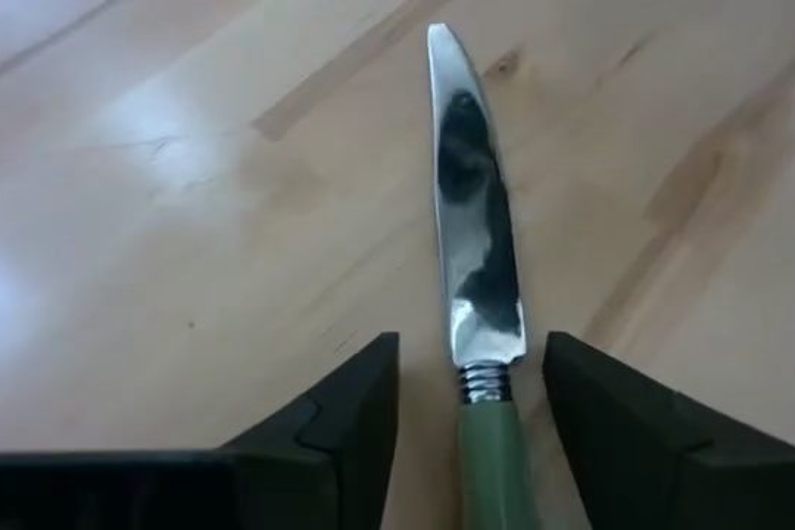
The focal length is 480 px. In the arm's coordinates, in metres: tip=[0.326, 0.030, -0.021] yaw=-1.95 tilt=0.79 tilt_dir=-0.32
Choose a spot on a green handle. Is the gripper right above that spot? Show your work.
Green handle: pixel (490, 457)
Going straight down, the gripper lands at: (476, 352)
Error right in the picture ~ 0.002 m
Error up in the picture ~ -0.023 m
Picture right, in the arm's axes = (cos(yaw), sin(yaw)) = (cos(-1.95), sin(-1.95)) = (-0.370, -0.929)
Picture up, in the arm's axes = (-sin(yaw), cos(yaw)) = (0.929, -0.370)
Move = error right * picture right + error up * picture up = 0.002 * (-0.370, -0.929) + (-0.023) * (0.929, -0.370) = (-0.022, 0.007) m
New position = tip + move = (0.326, 0.030) + (-0.022, 0.007) = (0.304, 0.037) m
Distance to move = sqrt((-0.022)**2 + 0.007**2) = 0.023 m
Lined up (within 0.02 m)? 0.023 >= 0.02, so no
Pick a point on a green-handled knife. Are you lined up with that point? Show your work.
Green-handled knife: pixel (476, 265)
Going straight down, the gripper lands at: (476, 352)
Error right in the picture ~ 0.001 m
Error up in the picture ~ 0.017 m
Picture right, in the arm's axes = (cos(yaw), sin(yaw)) = (cos(-1.95), sin(-1.95)) = (-0.370, -0.929)
Picture up, in the arm's axes = (-sin(yaw), cos(yaw)) = (0.929, -0.370)
Move = error right * picture right + error up * picture up = 0.001 * (-0.370, -0.929) + 0.017 * (0.929, -0.370) = (0.015, -0.007) m
New position = tip + move = (0.326, 0.030) + (0.015, -0.007) = (0.341, 0.023) m
Distance to move = sqrt(0.015**2 + (-0.007)**2) = 0.017 m
Lined up (within 0.02 m)? 0.017 < 0.02, so yes
